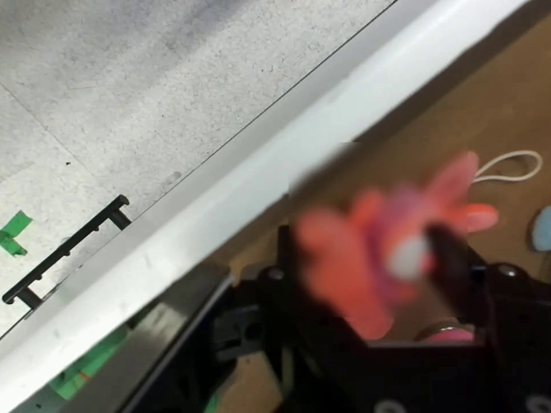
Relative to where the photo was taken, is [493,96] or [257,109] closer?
[493,96]

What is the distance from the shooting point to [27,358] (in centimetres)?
11.3

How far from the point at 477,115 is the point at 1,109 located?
28.13 inches

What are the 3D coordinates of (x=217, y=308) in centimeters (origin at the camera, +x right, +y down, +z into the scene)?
(-1.5, 2.6, 10.9)

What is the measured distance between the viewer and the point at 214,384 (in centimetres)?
11.1

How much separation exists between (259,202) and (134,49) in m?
0.615

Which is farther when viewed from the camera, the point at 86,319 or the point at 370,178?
the point at 370,178

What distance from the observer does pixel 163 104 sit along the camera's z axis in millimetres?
658

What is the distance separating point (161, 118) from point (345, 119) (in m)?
0.609

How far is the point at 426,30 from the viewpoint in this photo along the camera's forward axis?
0.091 metres

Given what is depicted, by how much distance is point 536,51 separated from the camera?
0.156 meters

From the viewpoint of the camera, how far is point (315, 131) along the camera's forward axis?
0.098m

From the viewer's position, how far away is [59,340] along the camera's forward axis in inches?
4.40

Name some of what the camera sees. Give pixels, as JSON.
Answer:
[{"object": "pink doll", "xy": [337, 258]}]

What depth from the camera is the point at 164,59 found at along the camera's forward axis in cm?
63.8

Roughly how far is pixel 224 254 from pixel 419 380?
10.7cm

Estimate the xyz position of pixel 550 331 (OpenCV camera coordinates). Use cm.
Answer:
(6.0, 2.7, 8.9)
